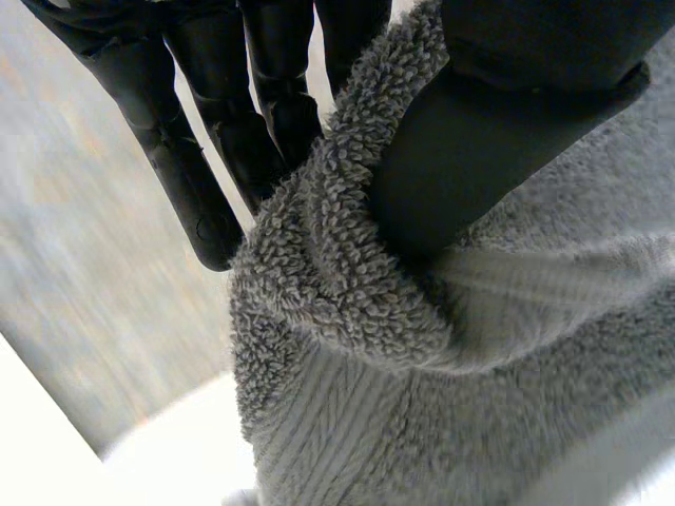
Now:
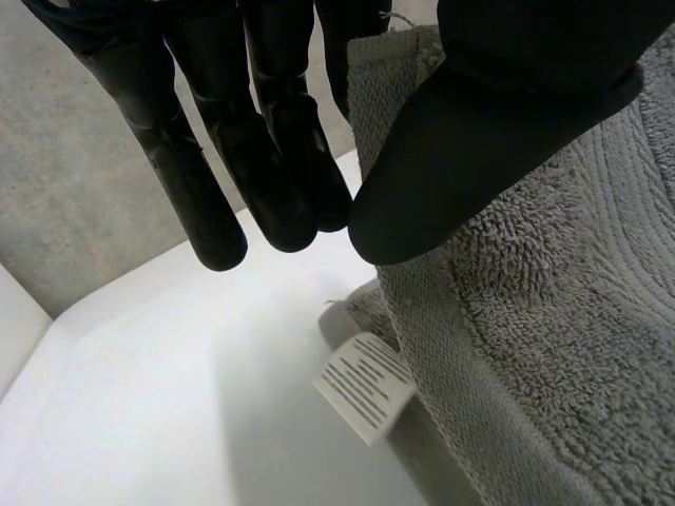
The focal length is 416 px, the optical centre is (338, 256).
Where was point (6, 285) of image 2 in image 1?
[70, 436]
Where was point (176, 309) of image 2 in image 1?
[182, 468]
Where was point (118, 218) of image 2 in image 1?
[153, 378]
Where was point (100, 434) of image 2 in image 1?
out of view
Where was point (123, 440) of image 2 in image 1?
out of view
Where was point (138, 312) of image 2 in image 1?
[158, 466]
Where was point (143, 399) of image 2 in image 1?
out of view
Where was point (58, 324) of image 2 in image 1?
[103, 467]
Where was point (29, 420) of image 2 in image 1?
out of view
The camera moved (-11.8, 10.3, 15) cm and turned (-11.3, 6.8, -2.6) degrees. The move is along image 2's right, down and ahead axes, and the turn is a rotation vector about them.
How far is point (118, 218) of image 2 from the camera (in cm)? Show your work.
Same point in image 1: (153, 378)
Lens distortion: small
Without the rotation = (153, 378) rotated by (11.3, -6.8, 2.6) degrees = (95, 288)
Disparity in y = 288 − 218 = 70 px
Pixels from centre = 288 − 256 = 32 px
Depth = (focal length × move down − pixels from centre × move ahead) ÷ disparity = (416 × 10.3 − 32 × 15) ÷ 70 = (4284.8 − 480) ÷ 70 = 3804.8 ÷ 70 = 54.4 cm
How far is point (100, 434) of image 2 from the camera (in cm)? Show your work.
Same point in image 1: out of view, so can't triangulate
Depth ≈ 25.9 cm
